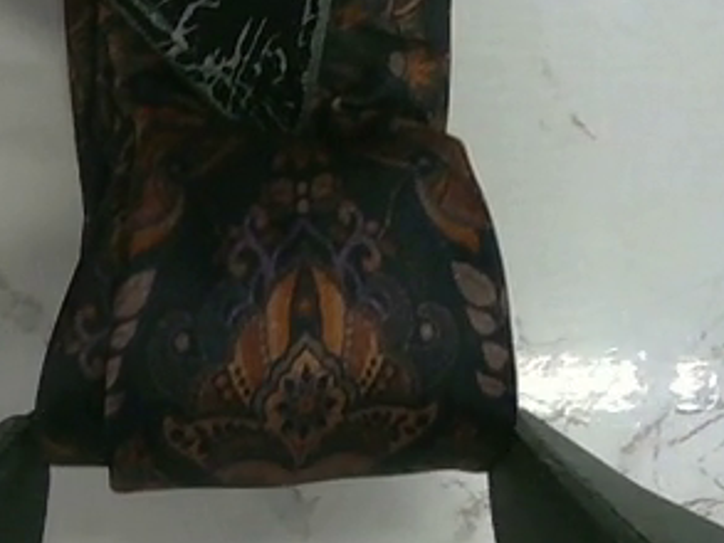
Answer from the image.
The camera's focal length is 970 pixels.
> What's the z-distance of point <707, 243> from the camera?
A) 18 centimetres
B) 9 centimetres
A
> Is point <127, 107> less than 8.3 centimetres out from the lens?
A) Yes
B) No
B
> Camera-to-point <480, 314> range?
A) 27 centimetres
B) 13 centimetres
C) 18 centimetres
B
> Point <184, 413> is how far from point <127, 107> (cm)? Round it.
5 centimetres
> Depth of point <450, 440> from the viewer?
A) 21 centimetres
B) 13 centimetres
B
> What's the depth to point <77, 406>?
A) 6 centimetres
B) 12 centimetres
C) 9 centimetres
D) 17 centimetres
B
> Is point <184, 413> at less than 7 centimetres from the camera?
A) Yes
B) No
B
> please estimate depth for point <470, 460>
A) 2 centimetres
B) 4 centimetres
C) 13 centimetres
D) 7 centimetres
C
